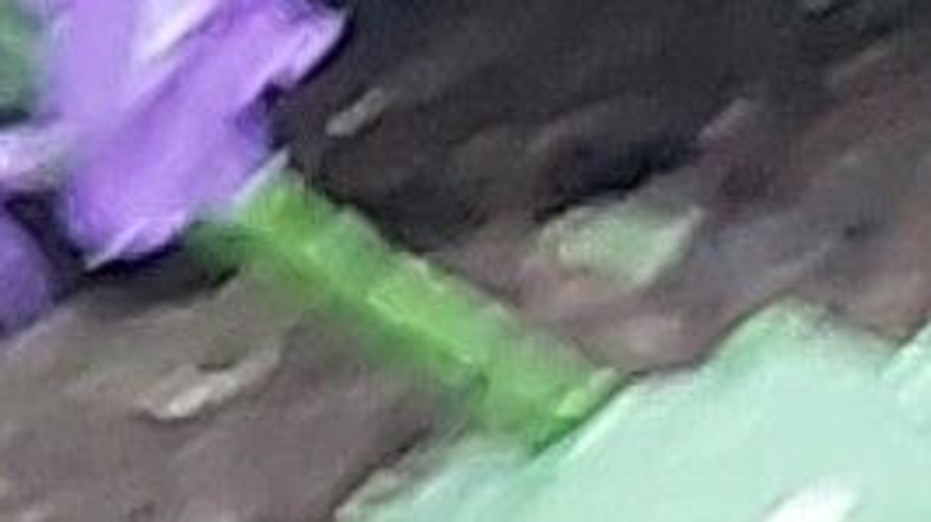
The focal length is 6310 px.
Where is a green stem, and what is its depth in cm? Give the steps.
Pixel: (411, 313)
Opposite edges: (236, 211), (589, 415)
Size in the image = √((589 − 236)² + (415 − 211)²) = 408 px
Physical size ≈ 1.5 cm
Distance from the camera = focal length × physical size / size in the image = 6310 × 1.5 / 408 = 23.2 cm
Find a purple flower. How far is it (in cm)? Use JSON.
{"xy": [152, 29], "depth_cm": 25.1}
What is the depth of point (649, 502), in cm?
17.3
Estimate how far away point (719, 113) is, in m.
0.335
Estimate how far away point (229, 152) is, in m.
0.246
